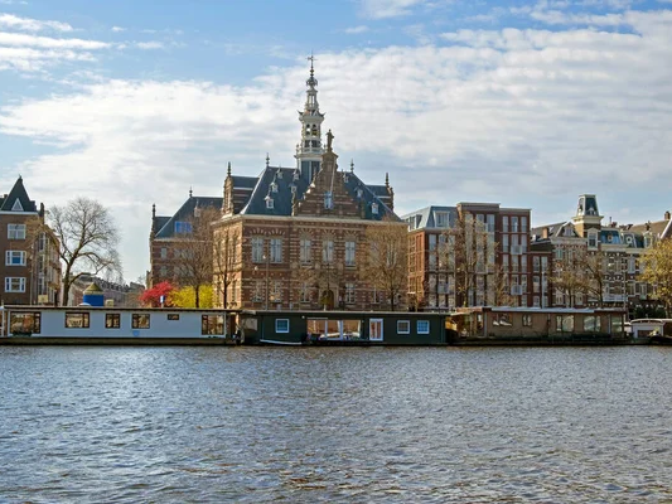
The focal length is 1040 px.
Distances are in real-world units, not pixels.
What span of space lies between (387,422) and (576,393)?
16.4 m

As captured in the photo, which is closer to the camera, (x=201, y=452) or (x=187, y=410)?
(x=201, y=452)

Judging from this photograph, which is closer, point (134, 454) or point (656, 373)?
point (134, 454)

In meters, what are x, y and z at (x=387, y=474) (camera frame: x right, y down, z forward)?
(1.48, 6.36, 29.76)

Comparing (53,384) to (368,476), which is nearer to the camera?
(368,476)

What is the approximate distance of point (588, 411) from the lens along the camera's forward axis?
1779 inches

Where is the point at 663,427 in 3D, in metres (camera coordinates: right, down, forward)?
(12.63, 6.78, 40.16)

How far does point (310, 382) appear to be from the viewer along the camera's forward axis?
187 ft

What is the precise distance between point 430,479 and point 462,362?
4781 centimetres

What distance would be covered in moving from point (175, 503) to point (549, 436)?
53.1 ft

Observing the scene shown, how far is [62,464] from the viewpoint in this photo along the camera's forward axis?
30925 mm

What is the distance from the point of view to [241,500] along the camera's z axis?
26.3 meters

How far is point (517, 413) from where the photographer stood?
1719 inches

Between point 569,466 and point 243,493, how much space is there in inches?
405

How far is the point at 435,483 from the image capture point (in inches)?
1123

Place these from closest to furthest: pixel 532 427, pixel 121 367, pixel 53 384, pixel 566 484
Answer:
pixel 566 484 < pixel 532 427 < pixel 53 384 < pixel 121 367

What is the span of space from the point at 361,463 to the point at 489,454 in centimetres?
449

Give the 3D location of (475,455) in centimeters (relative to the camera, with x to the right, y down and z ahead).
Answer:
(443, 645, 3296)

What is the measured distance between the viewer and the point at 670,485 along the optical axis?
2875 centimetres

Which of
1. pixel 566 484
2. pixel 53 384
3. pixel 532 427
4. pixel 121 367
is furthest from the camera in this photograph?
pixel 121 367

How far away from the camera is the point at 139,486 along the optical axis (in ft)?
91.6

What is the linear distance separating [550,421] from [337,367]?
28824mm

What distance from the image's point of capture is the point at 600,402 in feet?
161
